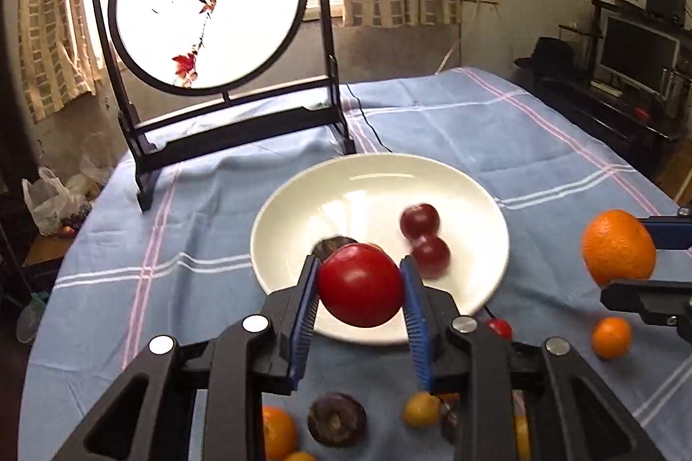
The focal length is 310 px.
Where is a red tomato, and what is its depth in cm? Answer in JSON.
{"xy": [358, 279], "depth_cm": 10.1}
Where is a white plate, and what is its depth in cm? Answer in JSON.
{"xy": [356, 196], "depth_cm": 37.8}
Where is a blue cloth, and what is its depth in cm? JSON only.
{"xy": [172, 267], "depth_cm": 30.0}
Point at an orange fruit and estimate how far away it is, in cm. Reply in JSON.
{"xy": [616, 245], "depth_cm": 10.1}
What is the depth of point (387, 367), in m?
0.216
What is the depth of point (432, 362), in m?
0.068
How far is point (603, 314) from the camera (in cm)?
20.6
